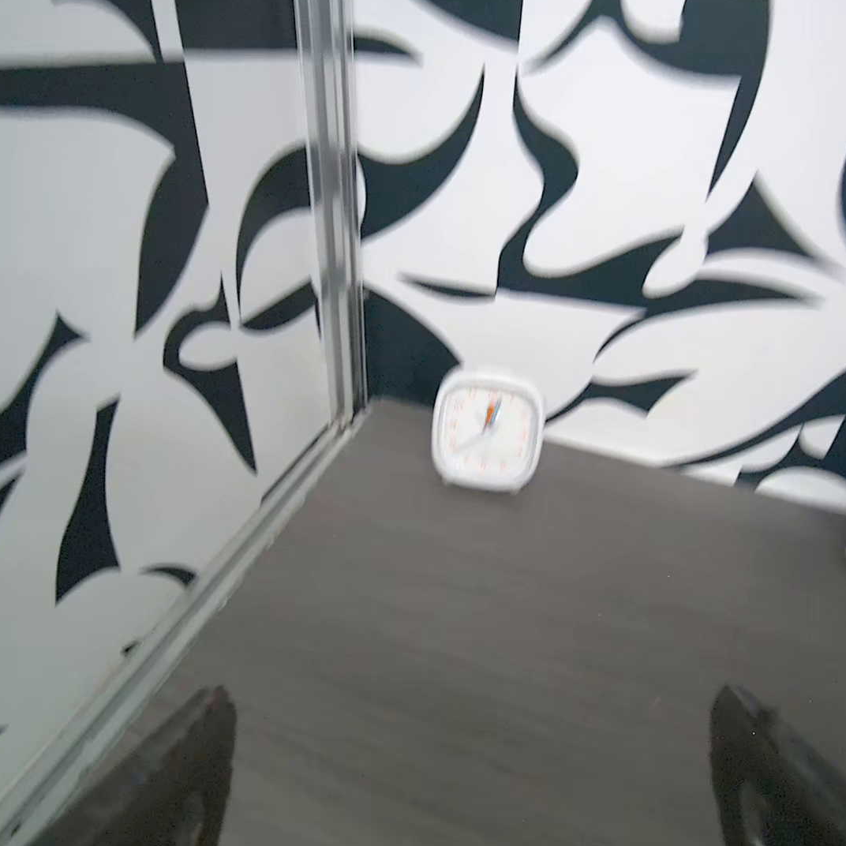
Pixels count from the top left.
Input: Check whether the width of the analog clock near [491, 416] is under 4 centimetres.
Output: No.
